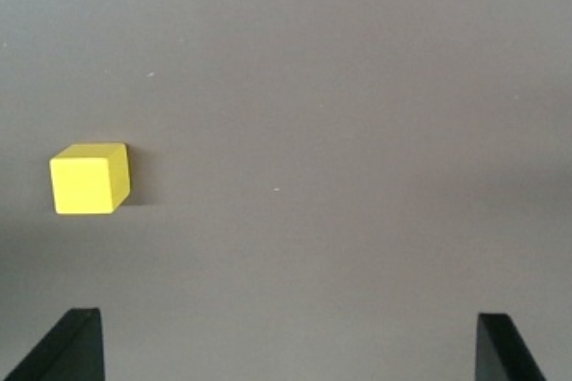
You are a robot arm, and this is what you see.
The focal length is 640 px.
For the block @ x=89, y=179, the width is 65 mm.
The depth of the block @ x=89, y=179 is 529 mm.
